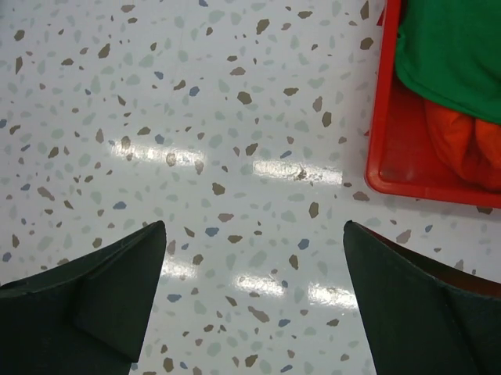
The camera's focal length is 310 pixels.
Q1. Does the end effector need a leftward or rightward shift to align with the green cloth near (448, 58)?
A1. Relative to the end effector, the green cloth falls on the right.

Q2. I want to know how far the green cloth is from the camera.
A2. Along the camera's viewing axis, the green cloth is 310 millimetres out.

